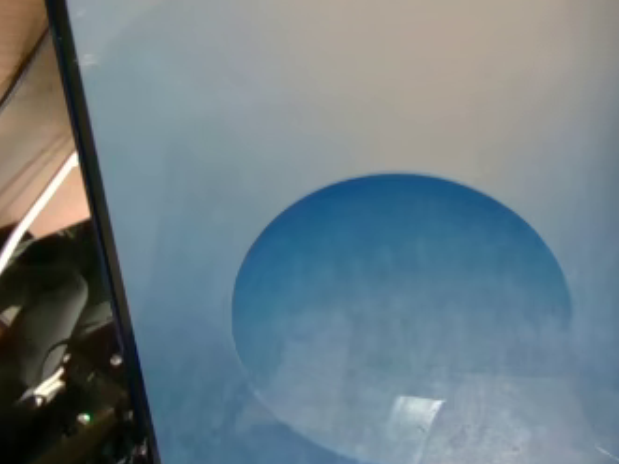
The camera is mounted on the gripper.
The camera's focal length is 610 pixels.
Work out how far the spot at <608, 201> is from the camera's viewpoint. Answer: 6.9 cm
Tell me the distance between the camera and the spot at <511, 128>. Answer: 6.8 cm
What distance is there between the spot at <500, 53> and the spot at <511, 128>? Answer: 0.9 cm
